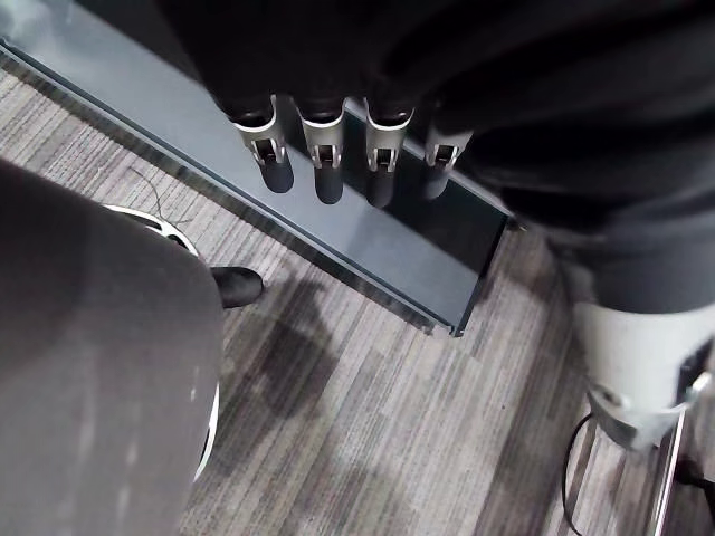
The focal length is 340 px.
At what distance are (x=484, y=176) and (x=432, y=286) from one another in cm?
46.2

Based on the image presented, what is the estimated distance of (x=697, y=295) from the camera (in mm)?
85

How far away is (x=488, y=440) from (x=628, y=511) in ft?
1.38

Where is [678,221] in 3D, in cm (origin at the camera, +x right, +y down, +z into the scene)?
(6.7, -1.2, 7.3)

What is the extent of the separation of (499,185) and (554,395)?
0.80 m

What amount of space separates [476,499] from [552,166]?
74.6 cm

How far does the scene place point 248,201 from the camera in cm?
48.3

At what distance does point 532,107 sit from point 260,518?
65.4 cm

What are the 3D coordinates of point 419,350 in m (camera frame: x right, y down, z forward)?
(0.101, 0.139, 0.654)

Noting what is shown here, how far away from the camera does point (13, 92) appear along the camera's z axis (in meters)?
0.50

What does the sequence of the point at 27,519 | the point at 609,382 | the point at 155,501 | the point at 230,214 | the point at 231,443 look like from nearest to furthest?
1. the point at 27,519
2. the point at 609,382
3. the point at 155,501
4. the point at 231,443
5. the point at 230,214

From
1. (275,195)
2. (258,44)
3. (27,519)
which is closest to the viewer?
(258,44)

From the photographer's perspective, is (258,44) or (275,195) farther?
(275,195)

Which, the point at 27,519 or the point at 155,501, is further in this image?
the point at 155,501

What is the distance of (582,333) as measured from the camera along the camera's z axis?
11.0 centimetres

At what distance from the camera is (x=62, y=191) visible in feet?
0.39

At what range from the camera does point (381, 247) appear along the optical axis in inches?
20.62

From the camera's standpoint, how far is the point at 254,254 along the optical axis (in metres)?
0.59

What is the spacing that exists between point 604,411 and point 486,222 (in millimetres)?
492

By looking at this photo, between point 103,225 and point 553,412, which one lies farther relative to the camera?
point 553,412

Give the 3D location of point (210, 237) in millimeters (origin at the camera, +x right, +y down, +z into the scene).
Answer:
(-267, -70, 577)

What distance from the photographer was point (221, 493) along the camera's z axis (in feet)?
1.71

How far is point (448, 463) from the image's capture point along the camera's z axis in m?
0.64
